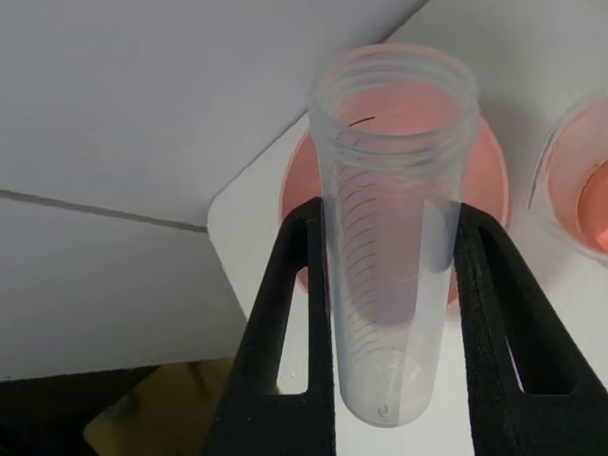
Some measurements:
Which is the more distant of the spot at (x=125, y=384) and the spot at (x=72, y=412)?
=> spot at (x=125, y=384)
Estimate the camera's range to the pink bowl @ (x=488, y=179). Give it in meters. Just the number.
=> 0.328
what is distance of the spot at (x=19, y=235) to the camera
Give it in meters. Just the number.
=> 0.431
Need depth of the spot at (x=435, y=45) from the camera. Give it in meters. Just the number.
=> 0.412
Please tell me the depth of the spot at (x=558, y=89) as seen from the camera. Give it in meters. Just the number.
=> 0.360
